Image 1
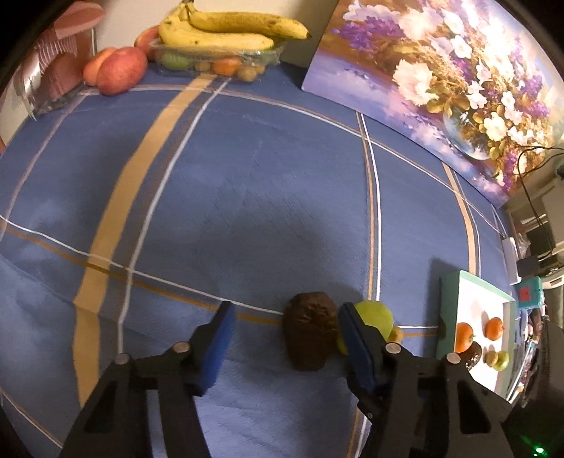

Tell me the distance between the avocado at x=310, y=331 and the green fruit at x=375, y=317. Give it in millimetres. 48 millimeters
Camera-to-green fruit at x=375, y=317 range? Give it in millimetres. 136 millimeters
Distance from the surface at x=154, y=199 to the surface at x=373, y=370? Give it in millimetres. 180 millimeters
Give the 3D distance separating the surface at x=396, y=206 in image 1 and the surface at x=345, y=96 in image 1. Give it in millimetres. 181 millimeters
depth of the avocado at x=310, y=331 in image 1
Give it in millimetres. 128 millimeters
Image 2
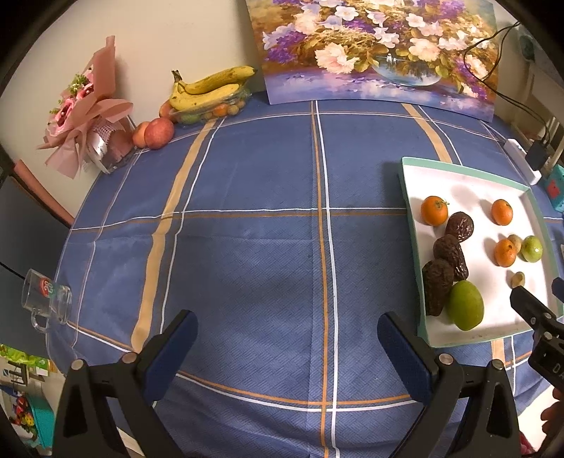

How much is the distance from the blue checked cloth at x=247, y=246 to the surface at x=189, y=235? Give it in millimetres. 88 millimeters
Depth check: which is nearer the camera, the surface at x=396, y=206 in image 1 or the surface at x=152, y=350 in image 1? The surface at x=152, y=350 in image 1
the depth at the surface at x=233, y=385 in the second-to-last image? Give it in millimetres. 124 millimeters
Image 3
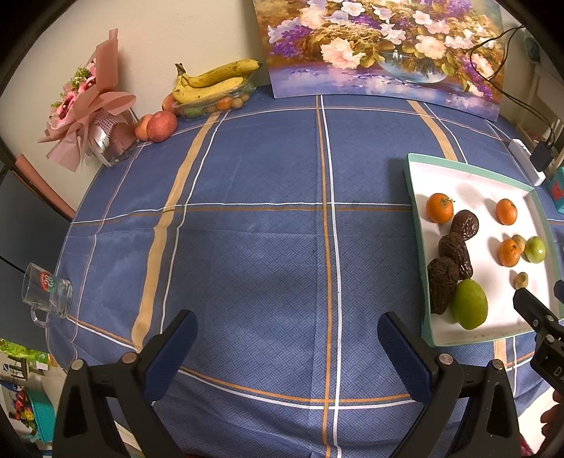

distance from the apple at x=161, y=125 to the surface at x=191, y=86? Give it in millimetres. 122 millimeters
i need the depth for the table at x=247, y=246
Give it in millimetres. 241 millimeters
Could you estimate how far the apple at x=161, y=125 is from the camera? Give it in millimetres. 363 millimeters
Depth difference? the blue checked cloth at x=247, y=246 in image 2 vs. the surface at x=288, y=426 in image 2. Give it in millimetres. 96 millimeters
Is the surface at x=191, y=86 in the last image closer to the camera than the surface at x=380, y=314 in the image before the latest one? No
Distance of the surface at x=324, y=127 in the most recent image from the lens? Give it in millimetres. 310 millimeters
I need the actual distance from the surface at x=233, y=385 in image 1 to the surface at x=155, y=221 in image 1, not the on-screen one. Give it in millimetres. 132 millimeters
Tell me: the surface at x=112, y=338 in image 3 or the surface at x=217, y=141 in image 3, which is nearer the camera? The surface at x=112, y=338 in image 3
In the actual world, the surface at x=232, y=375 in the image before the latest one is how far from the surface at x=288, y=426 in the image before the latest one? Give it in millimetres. 76 millimeters
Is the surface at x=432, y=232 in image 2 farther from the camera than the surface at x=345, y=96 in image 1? No
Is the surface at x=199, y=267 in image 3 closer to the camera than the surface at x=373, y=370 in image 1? No
